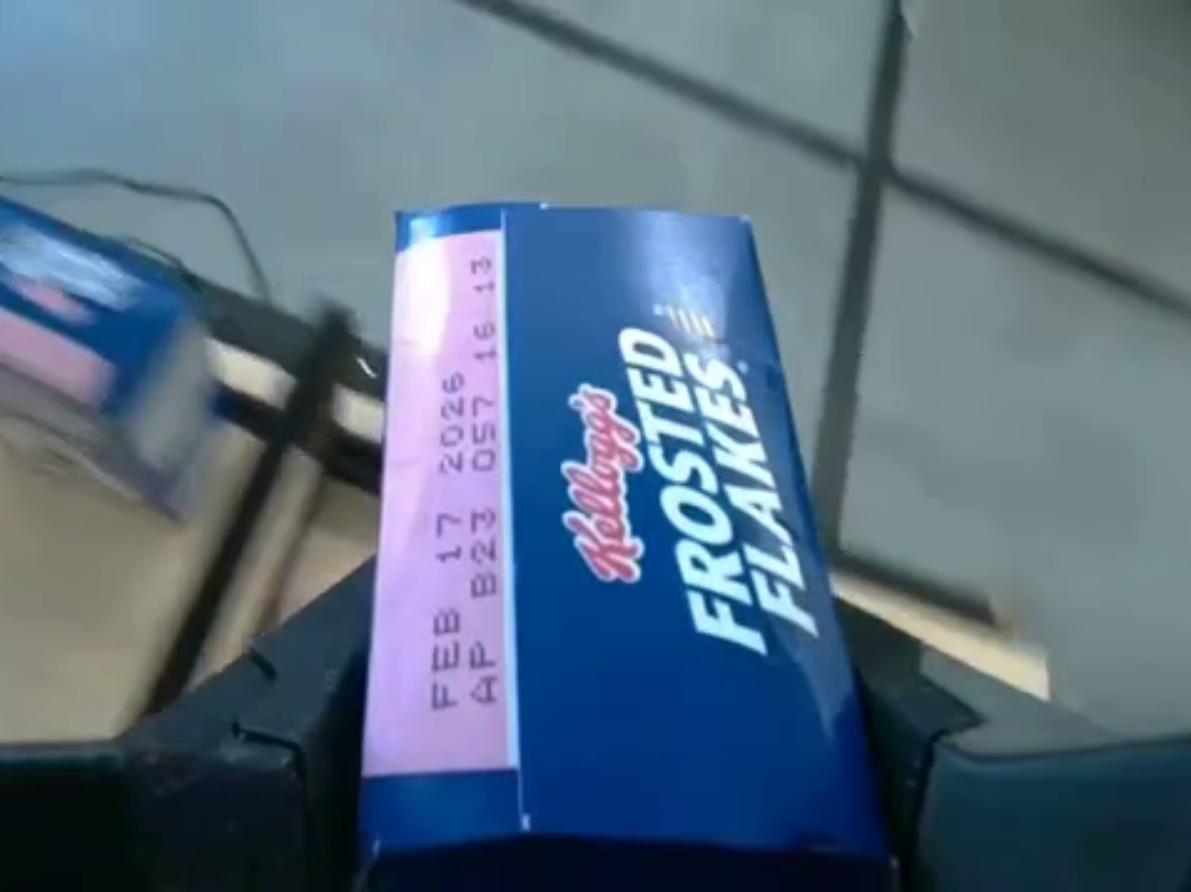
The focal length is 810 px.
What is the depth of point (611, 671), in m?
0.068
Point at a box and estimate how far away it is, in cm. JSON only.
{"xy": [616, 713], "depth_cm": 6.6}
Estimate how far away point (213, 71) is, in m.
1.447
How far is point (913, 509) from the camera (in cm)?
145.3
